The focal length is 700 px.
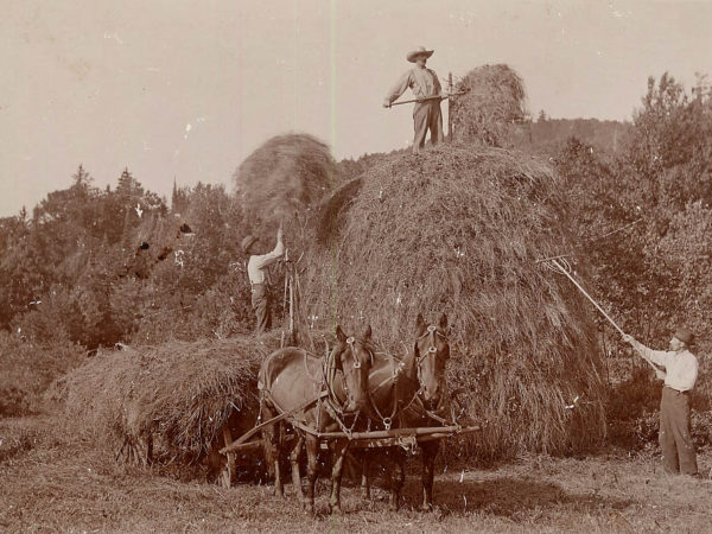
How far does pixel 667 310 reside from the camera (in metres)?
14.4

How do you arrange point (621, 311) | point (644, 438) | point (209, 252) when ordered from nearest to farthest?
point (644, 438) → point (621, 311) → point (209, 252)

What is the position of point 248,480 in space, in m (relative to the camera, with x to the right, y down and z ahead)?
(-1.60, 3.17, 10.35)

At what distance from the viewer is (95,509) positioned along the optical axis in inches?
321

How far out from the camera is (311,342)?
10836 mm

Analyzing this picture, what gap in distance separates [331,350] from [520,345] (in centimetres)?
374

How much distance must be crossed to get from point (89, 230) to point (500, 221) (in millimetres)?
34510

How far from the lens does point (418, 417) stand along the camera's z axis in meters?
8.34

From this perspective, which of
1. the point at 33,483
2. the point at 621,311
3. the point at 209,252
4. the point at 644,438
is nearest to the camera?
the point at 33,483

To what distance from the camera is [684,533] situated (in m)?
7.18

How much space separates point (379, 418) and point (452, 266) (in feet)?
11.9

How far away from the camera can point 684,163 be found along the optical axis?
29.2 metres

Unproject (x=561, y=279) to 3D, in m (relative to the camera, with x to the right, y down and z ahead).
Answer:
(3.38, 0.20, 11.41)

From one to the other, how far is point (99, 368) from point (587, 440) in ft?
26.0

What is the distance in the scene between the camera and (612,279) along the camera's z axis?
1491 centimetres

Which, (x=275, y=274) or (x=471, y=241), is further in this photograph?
(x=275, y=274)

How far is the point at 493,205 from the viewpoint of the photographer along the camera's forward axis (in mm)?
11148

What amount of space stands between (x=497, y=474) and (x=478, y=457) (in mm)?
553

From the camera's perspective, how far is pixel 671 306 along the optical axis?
1438 cm

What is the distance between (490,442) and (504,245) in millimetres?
3057

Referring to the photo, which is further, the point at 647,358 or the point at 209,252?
the point at 209,252

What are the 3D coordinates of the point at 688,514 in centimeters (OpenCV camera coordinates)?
(388, 288, 811)
